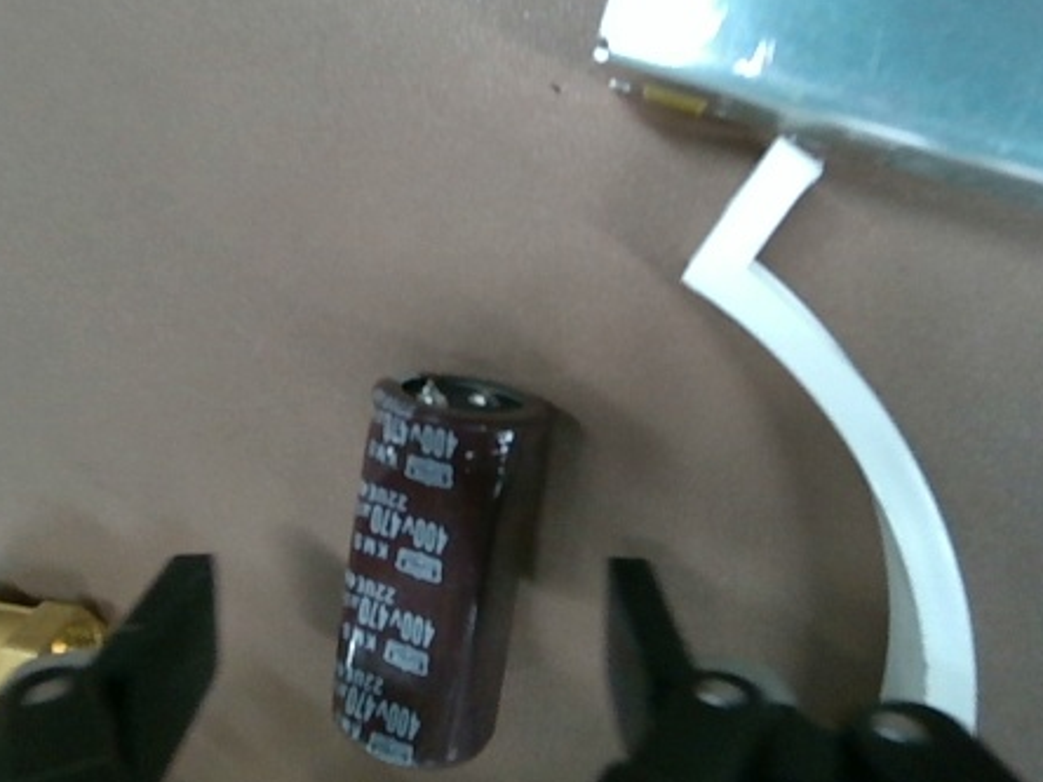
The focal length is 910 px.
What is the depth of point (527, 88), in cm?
16.3
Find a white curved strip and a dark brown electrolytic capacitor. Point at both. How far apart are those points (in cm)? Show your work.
White curved strip: pixel (931, 637), depth ≈ 13.5 cm
Dark brown electrolytic capacitor: pixel (449, 489), depth ≈ 14.7 cm
Difference across the image ≈ 7.5 cm
Depth difference = 14.7 − 13.5 = 1.2 cm
Total distance = √(difference across the image² + depth difference²) = √(7.5² + 1.2²) = 7.6 cm
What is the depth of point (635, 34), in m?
0.12
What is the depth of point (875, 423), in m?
0.13
